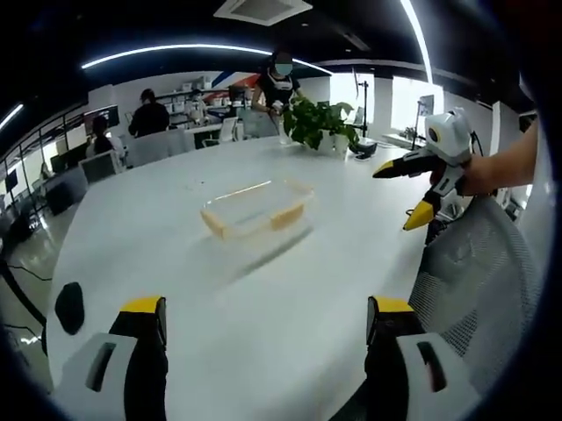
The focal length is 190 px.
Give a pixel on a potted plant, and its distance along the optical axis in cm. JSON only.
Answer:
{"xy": [318, 123], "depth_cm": 73.4}

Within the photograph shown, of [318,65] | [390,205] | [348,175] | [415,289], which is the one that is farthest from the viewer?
[318,65]

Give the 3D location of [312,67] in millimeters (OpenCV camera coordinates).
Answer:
(1209, -4691, 4609)

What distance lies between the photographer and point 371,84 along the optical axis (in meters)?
4.037

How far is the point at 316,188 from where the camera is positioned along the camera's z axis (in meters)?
0.508

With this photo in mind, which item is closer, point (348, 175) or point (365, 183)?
point (365, 183)

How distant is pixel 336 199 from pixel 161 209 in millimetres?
446

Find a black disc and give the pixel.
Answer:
(68, 307)

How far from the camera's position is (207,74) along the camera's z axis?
3.995 meters

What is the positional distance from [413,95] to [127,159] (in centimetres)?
617.4

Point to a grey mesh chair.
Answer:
(474, 271)

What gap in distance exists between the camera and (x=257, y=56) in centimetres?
391.4

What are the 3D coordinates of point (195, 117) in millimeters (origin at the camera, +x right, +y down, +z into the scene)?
(-1741, -2086, 3426)

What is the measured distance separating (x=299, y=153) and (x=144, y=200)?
2.301ft

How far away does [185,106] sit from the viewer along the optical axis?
3489 millimetres

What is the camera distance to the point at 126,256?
0.857 ft

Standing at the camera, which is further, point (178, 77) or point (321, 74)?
point (321, 74)

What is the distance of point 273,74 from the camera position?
136.3 centimetres

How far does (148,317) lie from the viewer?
6.8cm

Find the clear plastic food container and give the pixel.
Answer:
(255, 209)

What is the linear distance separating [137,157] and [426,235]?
1703 mm

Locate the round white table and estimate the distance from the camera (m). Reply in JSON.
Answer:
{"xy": [263, 289], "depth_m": 0.229}
